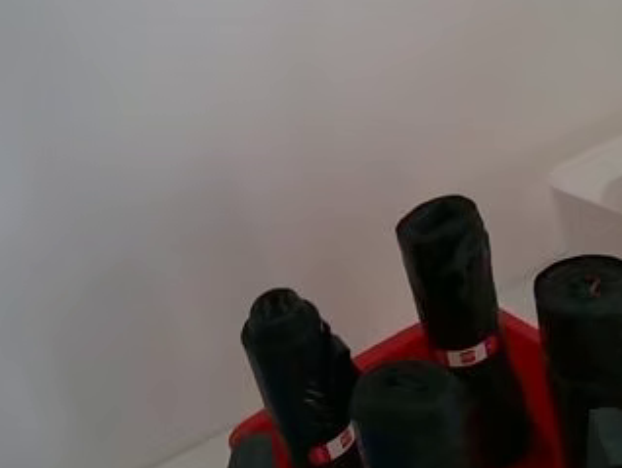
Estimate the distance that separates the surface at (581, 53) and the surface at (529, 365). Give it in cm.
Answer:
~28.2 centimeters.
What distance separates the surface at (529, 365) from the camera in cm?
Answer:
~43.6 centimeters.
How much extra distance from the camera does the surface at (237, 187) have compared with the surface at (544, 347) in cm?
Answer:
~19.2 centimeters.
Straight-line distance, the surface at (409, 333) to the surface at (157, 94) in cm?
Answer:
~20.9 centimeters.
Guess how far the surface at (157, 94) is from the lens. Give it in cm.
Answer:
~46.4 centimeters.
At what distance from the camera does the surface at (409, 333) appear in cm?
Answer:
~47.6 centimeters.
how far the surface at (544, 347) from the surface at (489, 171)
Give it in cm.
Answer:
~29.3 centimeters.
